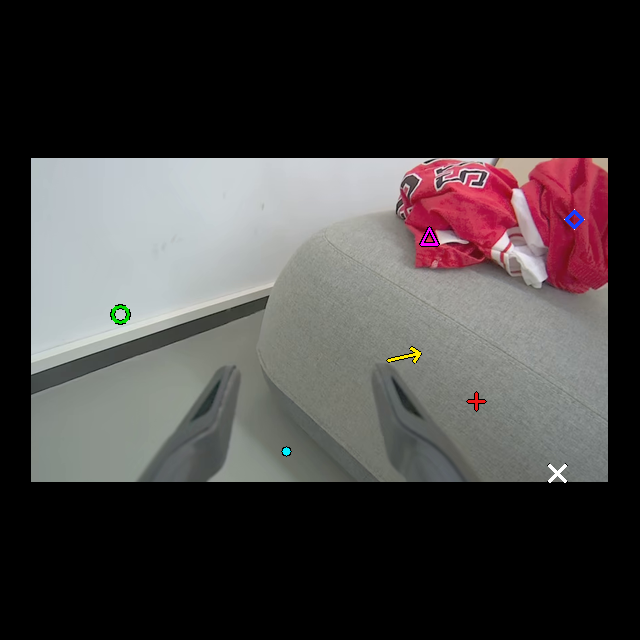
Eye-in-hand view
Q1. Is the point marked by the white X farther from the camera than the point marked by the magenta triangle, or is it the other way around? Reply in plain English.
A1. The point marked by the magenta triangle is farther.

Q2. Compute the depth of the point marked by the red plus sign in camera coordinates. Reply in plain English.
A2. Looks like 0.310 m.

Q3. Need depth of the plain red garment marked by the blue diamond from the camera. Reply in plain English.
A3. About 0.341 m.

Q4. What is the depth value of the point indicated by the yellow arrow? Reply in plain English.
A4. Around 0.336 m.

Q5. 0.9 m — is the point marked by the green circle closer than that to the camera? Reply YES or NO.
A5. YES

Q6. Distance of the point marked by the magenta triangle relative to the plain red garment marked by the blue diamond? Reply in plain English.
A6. I get 0.137 m.

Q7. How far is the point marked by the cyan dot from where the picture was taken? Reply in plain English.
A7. That's 0.515 m.

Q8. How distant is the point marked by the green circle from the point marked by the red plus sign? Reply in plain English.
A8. Estimated: 0.517 m.

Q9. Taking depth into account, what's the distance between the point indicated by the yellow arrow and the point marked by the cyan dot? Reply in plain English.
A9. Around 0.297 m.

